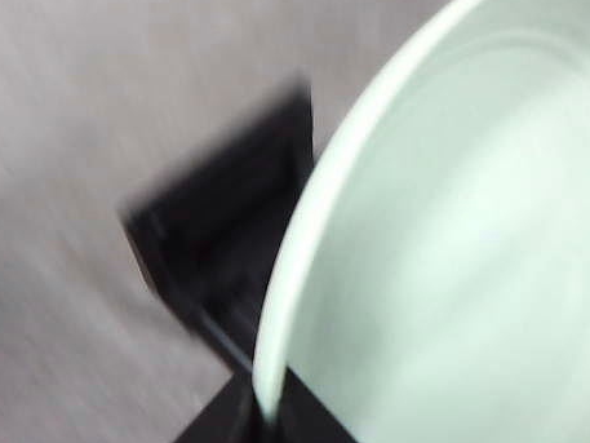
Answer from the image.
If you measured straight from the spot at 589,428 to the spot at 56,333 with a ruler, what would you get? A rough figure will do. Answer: As the crow flies, the spot at 589,428 to the spot at 56,333 is 26 cm.
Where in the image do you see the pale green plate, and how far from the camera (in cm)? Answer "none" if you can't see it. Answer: 484,304, 18 cm
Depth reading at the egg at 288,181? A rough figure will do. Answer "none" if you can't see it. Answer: none
